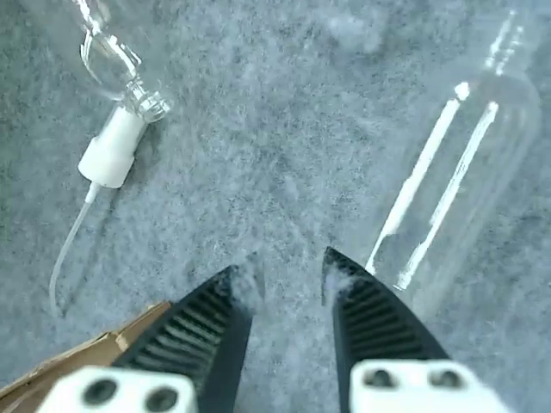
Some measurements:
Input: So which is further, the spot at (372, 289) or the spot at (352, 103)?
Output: The spot at (352, 103) is more distant.
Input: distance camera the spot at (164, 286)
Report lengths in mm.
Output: 216 millimetres, roughly.
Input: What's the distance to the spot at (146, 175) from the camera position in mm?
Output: Its depth is about 206 millimetres.
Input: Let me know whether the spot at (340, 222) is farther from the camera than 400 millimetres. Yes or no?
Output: no
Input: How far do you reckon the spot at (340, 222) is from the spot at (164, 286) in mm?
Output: roughly 106 millimetres
